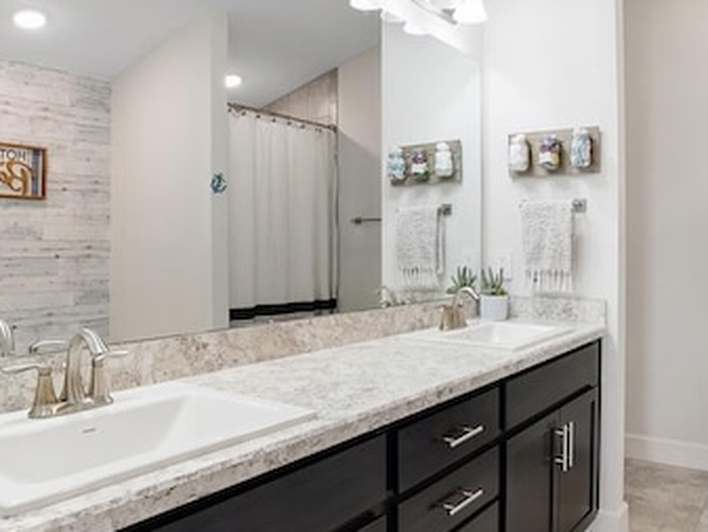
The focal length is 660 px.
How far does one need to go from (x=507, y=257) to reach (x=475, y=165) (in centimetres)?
42

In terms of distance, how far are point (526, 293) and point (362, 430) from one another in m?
1.62

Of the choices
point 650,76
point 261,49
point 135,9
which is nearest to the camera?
point 135,9

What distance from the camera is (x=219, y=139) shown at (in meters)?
1.78

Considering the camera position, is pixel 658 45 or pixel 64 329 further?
pixel 658 45

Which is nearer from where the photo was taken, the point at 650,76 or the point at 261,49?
the point at 261,49

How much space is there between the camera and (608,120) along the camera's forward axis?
2533mm

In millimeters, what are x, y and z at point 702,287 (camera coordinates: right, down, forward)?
(1799, 107, 3242)

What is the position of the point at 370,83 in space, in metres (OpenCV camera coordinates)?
(0.07, -0.65, 2.31)

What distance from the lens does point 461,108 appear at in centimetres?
277

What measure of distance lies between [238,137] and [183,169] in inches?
8.7

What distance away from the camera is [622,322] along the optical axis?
8.47 feet

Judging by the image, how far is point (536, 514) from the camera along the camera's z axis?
201 centimetres

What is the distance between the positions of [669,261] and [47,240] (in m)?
2.98

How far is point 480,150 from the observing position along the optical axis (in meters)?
2.84

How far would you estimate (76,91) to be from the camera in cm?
146

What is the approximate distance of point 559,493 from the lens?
2.16 m

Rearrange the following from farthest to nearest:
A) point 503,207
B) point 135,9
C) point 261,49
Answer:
point 503,207, point 261,49, point 135,9

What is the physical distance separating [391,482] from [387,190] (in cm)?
127

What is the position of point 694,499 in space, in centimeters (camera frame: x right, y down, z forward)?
(156, 107, 291)

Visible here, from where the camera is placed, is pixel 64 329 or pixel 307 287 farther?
pixel 307 287

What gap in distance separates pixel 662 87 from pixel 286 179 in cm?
232

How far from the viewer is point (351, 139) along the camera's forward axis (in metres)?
2.23
